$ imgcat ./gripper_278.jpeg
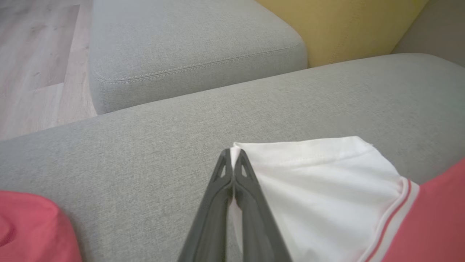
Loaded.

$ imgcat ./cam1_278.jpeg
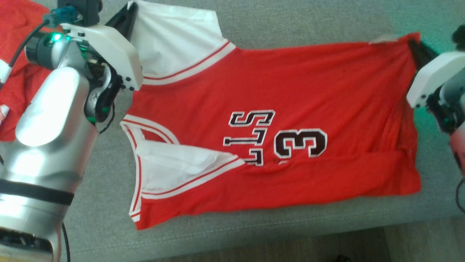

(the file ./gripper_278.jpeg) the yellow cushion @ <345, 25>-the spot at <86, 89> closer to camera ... The yellow cushion @ <345, 25>
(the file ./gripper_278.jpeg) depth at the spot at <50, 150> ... 19.6 centimeters
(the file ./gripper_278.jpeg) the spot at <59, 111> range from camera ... 72.4 centimeters
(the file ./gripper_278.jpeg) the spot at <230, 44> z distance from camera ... 40.5 centimeters
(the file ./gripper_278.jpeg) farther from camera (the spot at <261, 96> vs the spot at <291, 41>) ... The spot at <291, 41>
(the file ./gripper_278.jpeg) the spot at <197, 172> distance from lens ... 17.7 centimeters
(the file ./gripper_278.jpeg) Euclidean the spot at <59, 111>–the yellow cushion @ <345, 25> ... 107.8 centimeters
